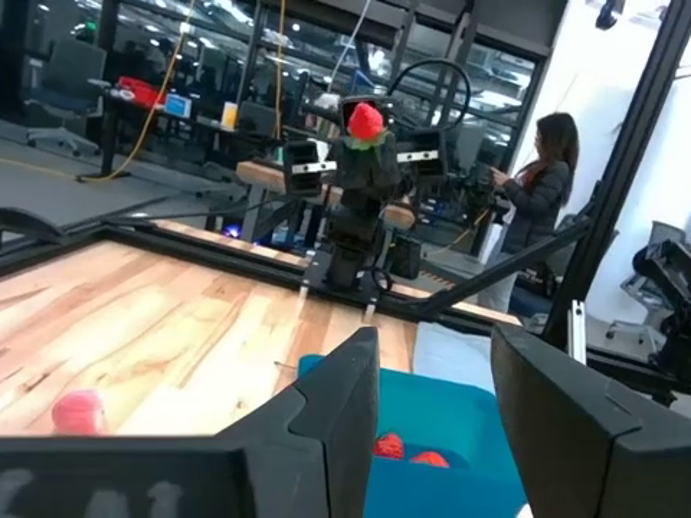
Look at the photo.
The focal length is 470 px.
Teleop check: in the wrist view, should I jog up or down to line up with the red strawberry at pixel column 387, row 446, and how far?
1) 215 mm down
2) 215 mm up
1) 215 mm down
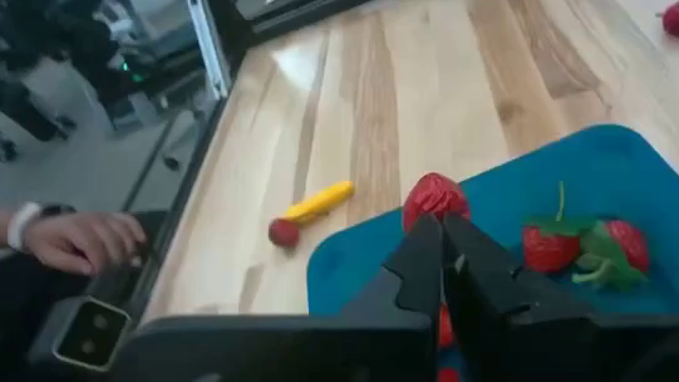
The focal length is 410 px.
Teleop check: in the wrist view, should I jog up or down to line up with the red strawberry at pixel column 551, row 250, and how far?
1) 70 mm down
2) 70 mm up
1) 70 mm down
